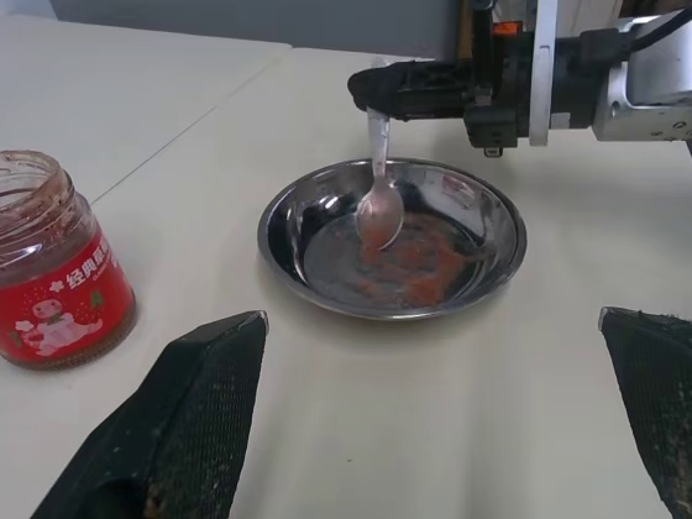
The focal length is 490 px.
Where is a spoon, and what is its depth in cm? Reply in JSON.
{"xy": [379, 210], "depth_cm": 26.9}
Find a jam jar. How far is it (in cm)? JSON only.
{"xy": [67, 297], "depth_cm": 19.4}
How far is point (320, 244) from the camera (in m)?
0.274
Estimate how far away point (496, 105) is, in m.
0.254
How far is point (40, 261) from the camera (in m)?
0.182
